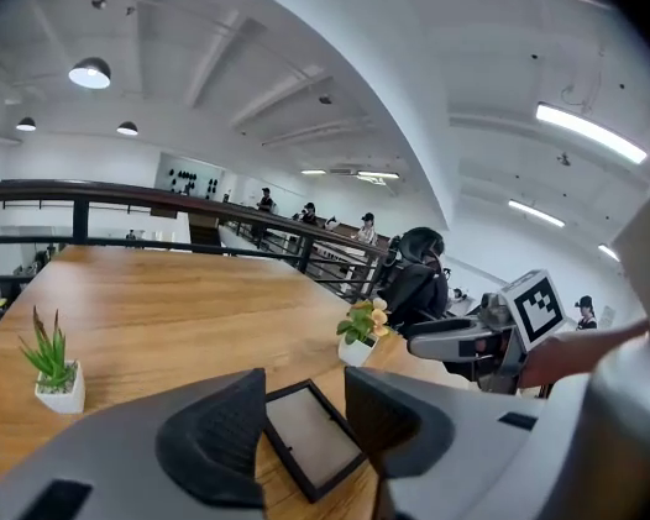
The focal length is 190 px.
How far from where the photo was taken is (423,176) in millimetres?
2349

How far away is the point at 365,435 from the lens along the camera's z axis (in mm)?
63

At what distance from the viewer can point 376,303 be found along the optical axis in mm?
393

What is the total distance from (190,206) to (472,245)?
17.870 ft

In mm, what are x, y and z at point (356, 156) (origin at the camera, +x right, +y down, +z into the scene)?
(867, -2745, 4680)

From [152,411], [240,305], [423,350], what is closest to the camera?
[152,411]

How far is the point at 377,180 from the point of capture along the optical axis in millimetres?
4949

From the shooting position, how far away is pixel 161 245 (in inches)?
24.64

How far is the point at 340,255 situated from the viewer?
281.6 cm

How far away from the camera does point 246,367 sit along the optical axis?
0.856ft

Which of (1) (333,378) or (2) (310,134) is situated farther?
(2) (310,134)

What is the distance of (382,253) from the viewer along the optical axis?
203.9 cm

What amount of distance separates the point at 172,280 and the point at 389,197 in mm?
5508

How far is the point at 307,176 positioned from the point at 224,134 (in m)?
2.754

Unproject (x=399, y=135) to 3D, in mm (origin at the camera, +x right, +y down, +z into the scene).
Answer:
(753, -1233, 1649)

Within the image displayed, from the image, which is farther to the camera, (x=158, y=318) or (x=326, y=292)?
(x=326, y=292)

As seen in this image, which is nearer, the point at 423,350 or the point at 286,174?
the point at 423,350

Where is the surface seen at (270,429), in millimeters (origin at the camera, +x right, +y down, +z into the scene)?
(-63, 208, 168)

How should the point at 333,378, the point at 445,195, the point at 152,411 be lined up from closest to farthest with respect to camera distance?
the point at 152,411, the point at 333,378, the point at 445,195

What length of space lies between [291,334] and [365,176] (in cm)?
532.6

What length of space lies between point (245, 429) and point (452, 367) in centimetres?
23.3

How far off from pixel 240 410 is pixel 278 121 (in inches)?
211.22

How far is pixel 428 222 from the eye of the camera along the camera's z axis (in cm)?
459.8
